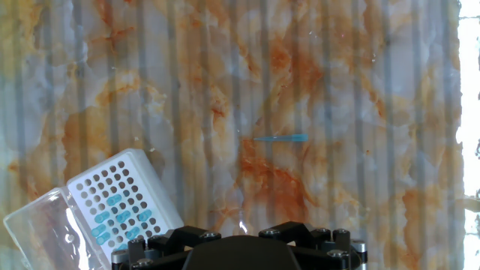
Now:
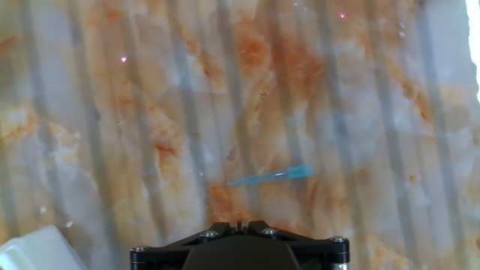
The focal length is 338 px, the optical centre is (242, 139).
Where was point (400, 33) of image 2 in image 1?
[372, 59]
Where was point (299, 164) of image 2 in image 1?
[299, 133]
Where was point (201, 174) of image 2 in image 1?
[238, 131]
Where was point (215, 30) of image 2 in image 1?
[259, 42]
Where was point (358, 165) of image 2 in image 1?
[335, 138]
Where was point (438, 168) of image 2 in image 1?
[384, 147]
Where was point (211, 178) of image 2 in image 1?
[244, 134]
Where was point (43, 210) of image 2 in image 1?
[136, 139]
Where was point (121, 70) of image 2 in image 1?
[197, 59]
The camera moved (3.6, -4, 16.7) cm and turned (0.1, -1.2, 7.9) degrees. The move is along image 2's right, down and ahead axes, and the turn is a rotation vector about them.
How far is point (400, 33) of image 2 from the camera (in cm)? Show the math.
In image 1: (372, 59)
Lens distortion: small
With the camera's turn undone = (372, 59) rotated by (-0.1, 1.2, -7.9) degrees = (368, 41)
Disparity in x = 368 − 400 = -32 px
Pixels from centre = 368 − 242 = 126 px
Depth = (focal length × move right − pixels from centre × move ahead) ÷ disparity = (338 × 3.6 − 126 × 16.7) ÷ (-32) = (1216.8 − 2104.2) ÷ (-32) = -887.4 ÷ (-32) = 27.7 cm
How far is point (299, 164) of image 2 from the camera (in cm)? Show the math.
In image 1: (299, 133)
Lens distortion: small
With the camera's turn undone = (299, 133) rotated by (-0.1, 1.2, -7.9) degrees = (305, 125)
Disparity in y = 125 − 164 = -39 px
Pixels from centre = 125 − 139 = -14 px
Depth = (focal length × move down − pixels from centre × move ahead) ÷ disparity = (338 × (-4) − (-14) × 16.7) ÷ (-39) = (-1352 − (-233.8)) ÷ (-39) = -1118.2 ÷ (-39) = 28.7 cm
